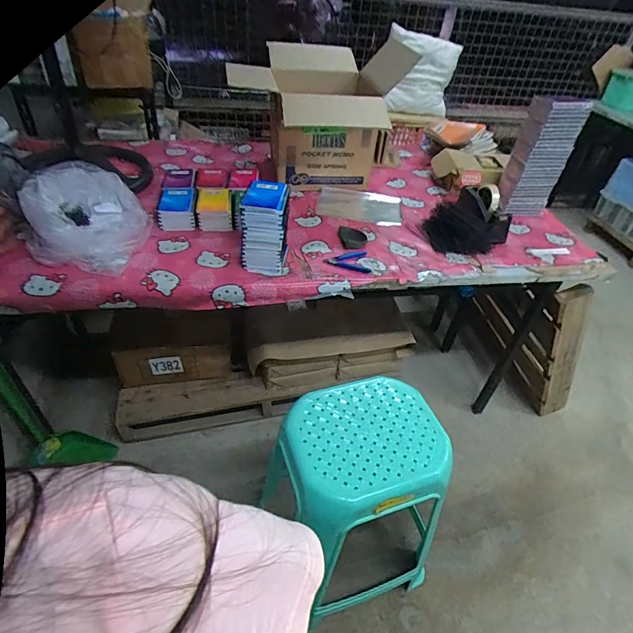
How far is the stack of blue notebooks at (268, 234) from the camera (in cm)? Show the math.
Opposite edges: (266, 181), (261, 275)
Real span parallel to the image plane ≈ 23.4 cm
Apparent span = √((266 − 261)² + (275 − 181)²) = 94 px
Focal length ≈ 400 px
Distance = focal length × real span ÷ apparent span = 400 × 23.4 ÷ 94 = 99.6 cm
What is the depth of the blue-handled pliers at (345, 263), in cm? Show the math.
Opposite edges: (324, 260), (371, 271)
Real span parallel to the image plane ≈ 13.1 cm
Apparent span = √((371 − 324)² + (271 − 260)²) = 48 px
Distance = focal length × real span ÷ apparent span = 400 × 13.1 ÷ 48 = 109.2 cm
